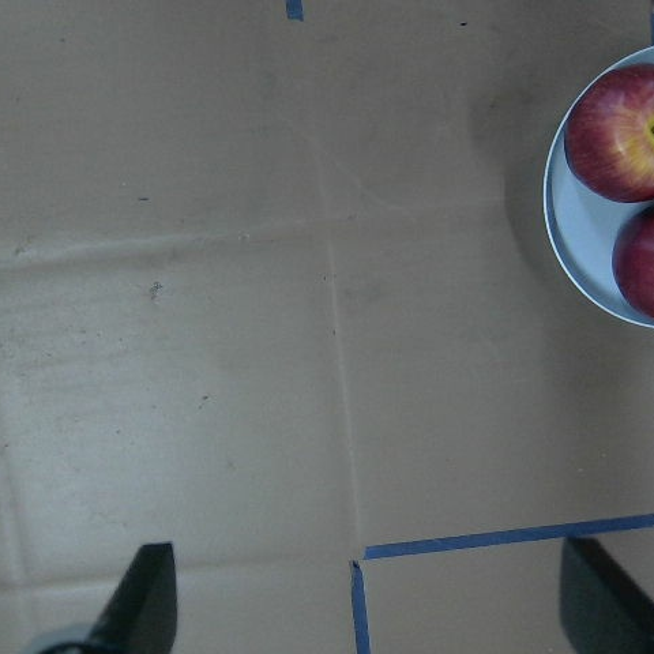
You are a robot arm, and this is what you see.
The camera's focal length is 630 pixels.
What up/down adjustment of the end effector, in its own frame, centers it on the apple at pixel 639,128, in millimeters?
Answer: It's 148 millimeters up.
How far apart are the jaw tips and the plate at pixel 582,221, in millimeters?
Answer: The plate at pixel 582,221 is 332 millimeters away.
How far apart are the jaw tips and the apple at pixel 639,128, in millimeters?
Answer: The apple at pixel 639,128 is 304 millimeters away.
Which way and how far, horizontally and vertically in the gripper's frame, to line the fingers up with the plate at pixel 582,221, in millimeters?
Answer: Shift 161 millimeters right and 102 millimeters up.
